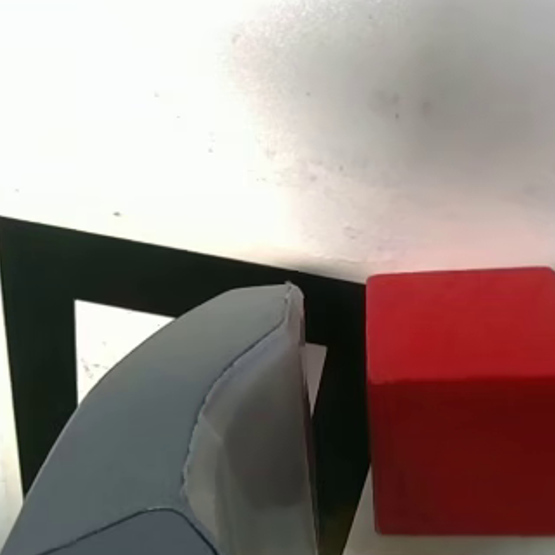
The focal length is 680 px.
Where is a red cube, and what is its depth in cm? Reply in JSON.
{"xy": [481, 398], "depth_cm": 11.0}
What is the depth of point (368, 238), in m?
0.14
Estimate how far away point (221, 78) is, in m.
0.13
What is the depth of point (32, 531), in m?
0.08
